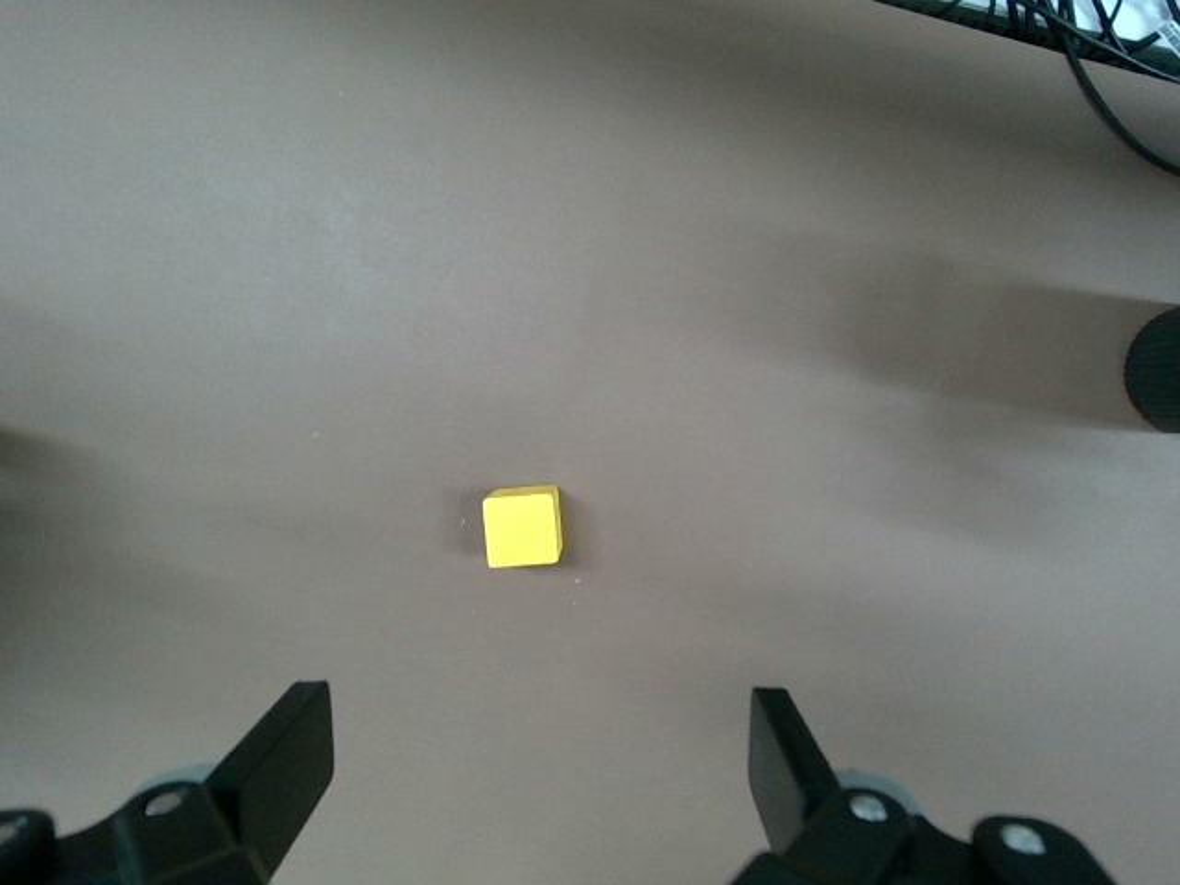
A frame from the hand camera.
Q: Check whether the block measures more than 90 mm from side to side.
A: nope
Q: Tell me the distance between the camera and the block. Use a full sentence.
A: The z-distance from the camera to the block is 493 mm.
